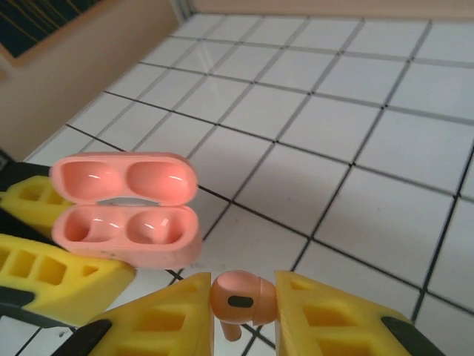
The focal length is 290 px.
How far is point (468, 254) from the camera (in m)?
0.240
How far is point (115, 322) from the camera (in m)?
0.063
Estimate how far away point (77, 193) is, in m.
0.123
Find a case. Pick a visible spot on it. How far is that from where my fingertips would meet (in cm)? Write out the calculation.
Where the fingertips would meet: pixel (243, 289), depth ≈ 9.3 cm
Case: pixel (125, 211), depth ≈ 12.1 cm
Ahead = object depth - fingertip depth = 12.1 - 9.3 = 2.8 cm
Right of the fingertips ≈ -4.8 cm
Down from the fingertips ≈ -2.2 cm
Distance = √(ahead² + right² + down²) = √(2.8² + (-4.8)² + (-2.2)²) = 6.0 cm
